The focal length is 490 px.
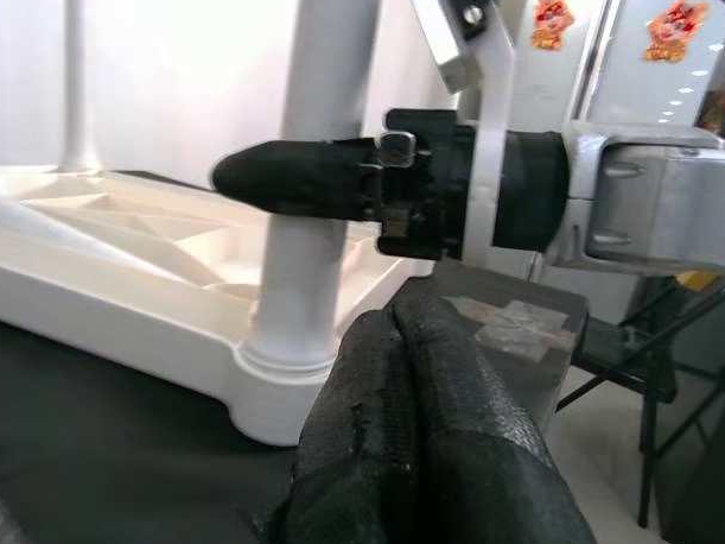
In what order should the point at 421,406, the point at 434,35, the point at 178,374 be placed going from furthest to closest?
the point at 178,374, the point at 434,35, the point at 421,406

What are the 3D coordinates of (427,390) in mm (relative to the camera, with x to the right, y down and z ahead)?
(9, 16, 66)

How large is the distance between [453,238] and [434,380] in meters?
0.121

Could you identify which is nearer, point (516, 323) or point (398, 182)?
point (398, 182)

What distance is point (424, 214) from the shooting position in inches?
7.12

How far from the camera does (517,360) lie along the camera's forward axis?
1.366 feet

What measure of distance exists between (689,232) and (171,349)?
24.3 centimetres

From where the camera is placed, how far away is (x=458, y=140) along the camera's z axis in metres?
0.173

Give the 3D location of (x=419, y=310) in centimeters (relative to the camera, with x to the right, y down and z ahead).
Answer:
(1.0, 0.7, 8.5)

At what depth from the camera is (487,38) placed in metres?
0.162

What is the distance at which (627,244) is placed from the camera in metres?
0.170

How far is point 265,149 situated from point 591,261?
0.133 metres

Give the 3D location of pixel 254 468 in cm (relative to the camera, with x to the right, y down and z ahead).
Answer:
(-5.1, 9.3, 22.8)

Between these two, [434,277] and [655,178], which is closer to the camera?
[655,178]

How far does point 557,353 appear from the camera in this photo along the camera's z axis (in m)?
0.440

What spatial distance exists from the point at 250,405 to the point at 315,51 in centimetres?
16.6

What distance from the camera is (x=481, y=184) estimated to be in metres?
0.171

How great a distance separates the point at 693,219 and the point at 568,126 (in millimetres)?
53

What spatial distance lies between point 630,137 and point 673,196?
2.5 centimetres

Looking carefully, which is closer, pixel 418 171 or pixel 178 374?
pixel 418 171

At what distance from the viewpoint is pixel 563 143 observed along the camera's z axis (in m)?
0.176

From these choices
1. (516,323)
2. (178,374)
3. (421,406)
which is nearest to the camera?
(421,406)

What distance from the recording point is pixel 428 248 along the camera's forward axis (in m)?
0.188
